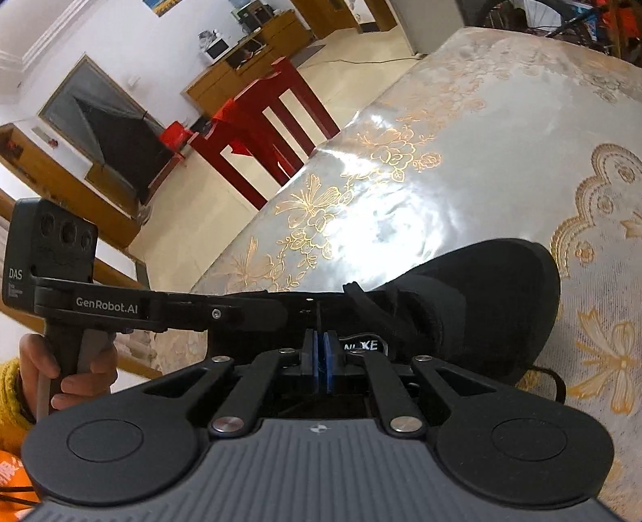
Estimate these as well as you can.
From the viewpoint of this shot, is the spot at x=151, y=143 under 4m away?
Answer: yes
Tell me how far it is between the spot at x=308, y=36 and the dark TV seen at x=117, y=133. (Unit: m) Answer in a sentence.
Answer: Taking depth into account, the spot at x=308, y=36 and the dark TV seen at x=117, y=133 are 2.56m apart.
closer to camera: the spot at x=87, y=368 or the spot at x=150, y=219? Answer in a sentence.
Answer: Between the spot at x=87, y=368 and the spot at x=150, y=219, the lens is nearest to the spot at x=87, y=368.
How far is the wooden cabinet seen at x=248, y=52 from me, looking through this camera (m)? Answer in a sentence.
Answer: The wooden cabinet seen at x=248, y=52 is at a depth of 2.85m.
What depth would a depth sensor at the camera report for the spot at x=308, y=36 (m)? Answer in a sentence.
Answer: The camera sees the spot at x=308, y=36 at a depth of 3.02m.
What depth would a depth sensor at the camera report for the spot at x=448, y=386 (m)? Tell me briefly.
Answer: The spot at x=448, y=386 lies at roughly 0.07m from the camera.
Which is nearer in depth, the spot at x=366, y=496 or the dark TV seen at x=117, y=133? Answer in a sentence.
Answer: Between the spot at x=366, y=496 and the dark TV seen at x=117, y=133, the lens is nearest to the spot at x=366, y=496.
